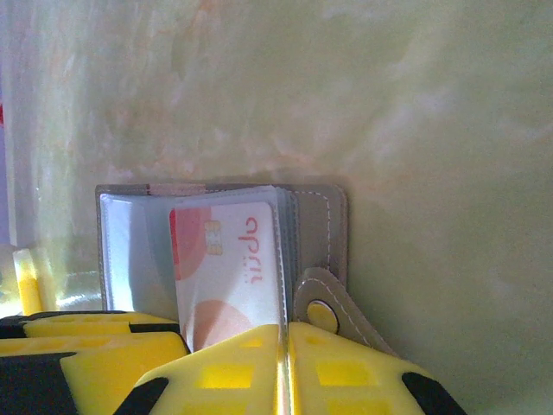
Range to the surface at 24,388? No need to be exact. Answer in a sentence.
The camera is 91mm from the surface at 24,388.
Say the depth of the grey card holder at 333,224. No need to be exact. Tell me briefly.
89mm, roughly.
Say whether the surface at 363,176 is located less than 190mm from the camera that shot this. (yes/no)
Yes
